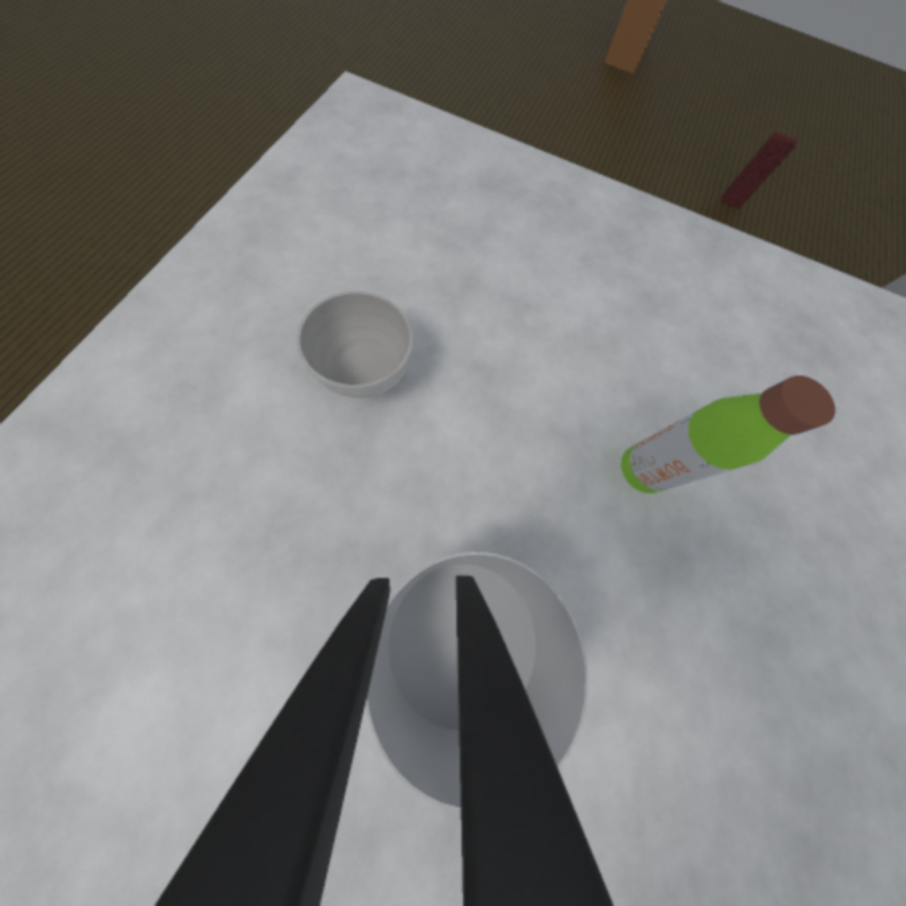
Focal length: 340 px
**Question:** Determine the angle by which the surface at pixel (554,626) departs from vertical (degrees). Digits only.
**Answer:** 5

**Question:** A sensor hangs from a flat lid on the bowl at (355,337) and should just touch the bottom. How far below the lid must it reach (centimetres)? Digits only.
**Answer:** 4.4

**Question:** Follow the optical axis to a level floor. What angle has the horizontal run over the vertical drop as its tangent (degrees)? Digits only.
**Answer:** 18

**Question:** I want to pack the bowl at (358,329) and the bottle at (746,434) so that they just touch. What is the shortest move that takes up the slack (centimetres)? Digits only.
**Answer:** 20.7

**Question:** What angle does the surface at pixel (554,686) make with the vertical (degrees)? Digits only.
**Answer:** 5

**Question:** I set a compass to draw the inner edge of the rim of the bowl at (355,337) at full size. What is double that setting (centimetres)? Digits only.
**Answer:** 8.6

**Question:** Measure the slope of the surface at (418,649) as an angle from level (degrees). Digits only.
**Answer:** 0

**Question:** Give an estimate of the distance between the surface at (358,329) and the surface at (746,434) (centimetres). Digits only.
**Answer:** 30.4

